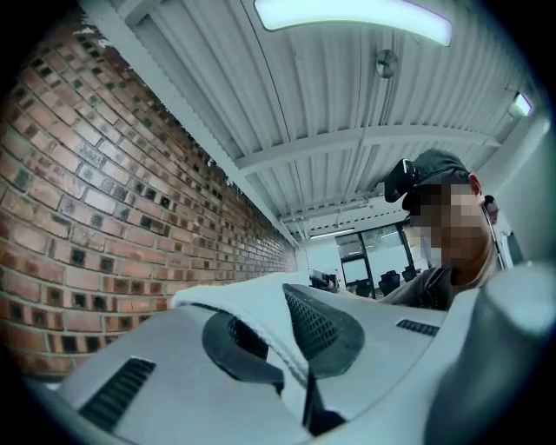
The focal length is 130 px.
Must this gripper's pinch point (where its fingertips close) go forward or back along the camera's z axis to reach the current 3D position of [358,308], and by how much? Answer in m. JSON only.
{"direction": "back", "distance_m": 0.049}

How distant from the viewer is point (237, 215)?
3.704 ft

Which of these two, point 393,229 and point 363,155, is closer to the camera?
point 363,155

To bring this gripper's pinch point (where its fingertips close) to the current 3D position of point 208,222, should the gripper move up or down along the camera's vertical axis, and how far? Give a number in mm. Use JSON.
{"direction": "up", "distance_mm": 47}

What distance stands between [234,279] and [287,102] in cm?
152.1

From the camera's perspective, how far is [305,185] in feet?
6.870

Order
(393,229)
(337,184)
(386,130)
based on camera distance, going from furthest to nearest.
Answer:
(393,229) > (337,184) > (386,130)

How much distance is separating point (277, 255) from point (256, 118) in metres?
1.885

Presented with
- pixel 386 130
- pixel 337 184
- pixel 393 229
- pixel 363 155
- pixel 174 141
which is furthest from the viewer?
pixel 393 229

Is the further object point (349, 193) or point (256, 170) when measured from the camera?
point (349, 193)

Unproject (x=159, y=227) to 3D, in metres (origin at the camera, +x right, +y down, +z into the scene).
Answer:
(-0.488, 0.026, 0.439)

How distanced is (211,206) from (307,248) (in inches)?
146.21

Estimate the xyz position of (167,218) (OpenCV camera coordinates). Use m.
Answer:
(-0.485, -0.010, 0.484)

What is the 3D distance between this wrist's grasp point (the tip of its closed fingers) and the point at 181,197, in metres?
0.701

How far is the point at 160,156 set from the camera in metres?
0.463

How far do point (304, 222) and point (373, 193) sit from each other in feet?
5.050

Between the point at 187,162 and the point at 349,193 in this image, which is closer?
the point at 187,162

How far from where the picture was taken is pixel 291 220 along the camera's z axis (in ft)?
8.566

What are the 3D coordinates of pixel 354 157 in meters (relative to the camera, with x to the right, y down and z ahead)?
(1.089, -0.882, 1.568)

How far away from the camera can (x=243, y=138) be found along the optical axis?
1.235 meters

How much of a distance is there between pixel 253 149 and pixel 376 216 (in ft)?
15.194

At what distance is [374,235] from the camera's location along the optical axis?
3.971 m

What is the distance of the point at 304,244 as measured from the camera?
4.147m

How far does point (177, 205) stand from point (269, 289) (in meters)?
0.668

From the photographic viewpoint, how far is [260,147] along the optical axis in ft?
4.510

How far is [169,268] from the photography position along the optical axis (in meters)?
0.444

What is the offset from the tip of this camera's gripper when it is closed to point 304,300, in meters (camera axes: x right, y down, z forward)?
(0.011, 0.001, -0.029)
